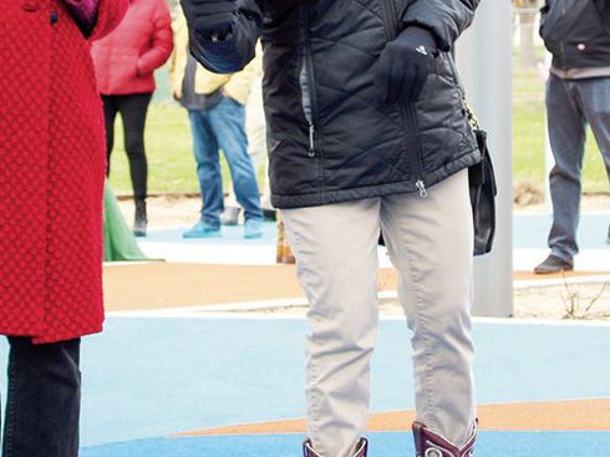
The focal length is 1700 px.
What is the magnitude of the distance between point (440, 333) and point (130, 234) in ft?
24.9

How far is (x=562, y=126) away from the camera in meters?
10.6

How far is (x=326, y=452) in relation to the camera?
4.42 m

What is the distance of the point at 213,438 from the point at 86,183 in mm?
1918

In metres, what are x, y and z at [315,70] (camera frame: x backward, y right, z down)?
(-4.35, 0.03, -0.41)

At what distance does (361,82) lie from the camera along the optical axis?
14.2 ft

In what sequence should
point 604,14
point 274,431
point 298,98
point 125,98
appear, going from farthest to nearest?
point 125,98 > point 604,14 > point 274,431 > point 298,98

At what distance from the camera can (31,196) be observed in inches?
171

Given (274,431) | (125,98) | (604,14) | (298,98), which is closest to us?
(298,98)

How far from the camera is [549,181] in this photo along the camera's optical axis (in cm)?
1071

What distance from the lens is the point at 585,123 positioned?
10648 mm

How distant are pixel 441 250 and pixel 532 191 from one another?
11855 millimetres

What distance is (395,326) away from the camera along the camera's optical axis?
8584 millimetres

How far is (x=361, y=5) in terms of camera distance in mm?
4334

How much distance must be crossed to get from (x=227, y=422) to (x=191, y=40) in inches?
100.0

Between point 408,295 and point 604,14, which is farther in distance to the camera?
point 604,14

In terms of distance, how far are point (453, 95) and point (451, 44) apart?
0.59 ft

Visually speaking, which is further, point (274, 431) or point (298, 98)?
point (274, 431)

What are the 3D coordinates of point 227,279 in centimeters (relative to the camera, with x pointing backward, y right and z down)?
(-1064, -48, 32)

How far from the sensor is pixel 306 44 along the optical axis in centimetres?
437

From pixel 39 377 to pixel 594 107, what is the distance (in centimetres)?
651

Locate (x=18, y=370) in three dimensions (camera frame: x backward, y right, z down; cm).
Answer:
(-445, -74, 36)

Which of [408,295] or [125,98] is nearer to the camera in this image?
[408,295]
